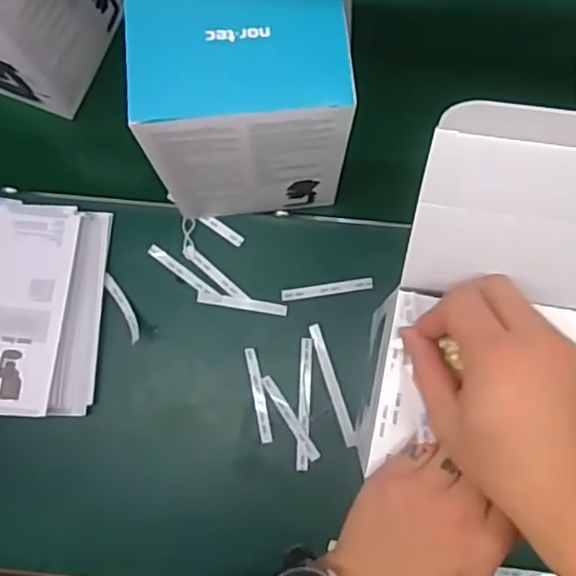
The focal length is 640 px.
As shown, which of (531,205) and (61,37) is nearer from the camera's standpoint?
(531,205)

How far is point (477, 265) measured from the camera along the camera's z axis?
0.37 metres

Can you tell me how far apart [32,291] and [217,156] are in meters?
0.23

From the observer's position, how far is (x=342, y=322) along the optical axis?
61.1 cm

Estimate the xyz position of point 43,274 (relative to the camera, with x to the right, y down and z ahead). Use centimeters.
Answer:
(-22.0, -1.4, 59.0)

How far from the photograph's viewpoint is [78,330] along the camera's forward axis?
608mm

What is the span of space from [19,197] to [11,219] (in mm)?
74

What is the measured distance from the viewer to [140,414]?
0.61 metres

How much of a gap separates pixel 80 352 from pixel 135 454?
0.11 meters

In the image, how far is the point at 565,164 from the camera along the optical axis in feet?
1.02

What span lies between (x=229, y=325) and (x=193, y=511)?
0.17 metres

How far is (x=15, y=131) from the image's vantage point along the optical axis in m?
0.89

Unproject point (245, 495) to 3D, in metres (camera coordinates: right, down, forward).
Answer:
(-0.037, 0.187, 0.600)

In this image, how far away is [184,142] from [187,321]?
223mm

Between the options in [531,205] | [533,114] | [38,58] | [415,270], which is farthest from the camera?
[38,58]

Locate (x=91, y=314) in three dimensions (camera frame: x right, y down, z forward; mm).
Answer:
(-185, 23, 619)

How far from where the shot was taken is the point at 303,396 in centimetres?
60.7

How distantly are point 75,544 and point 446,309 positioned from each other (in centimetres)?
43.8

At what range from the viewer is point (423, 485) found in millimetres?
349

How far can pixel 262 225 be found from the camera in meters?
0.63

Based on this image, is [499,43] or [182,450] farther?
[499,43]

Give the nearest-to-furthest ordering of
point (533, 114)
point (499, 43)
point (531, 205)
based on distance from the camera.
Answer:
point (533, 114) → point (531, 205) → point (499, 43)
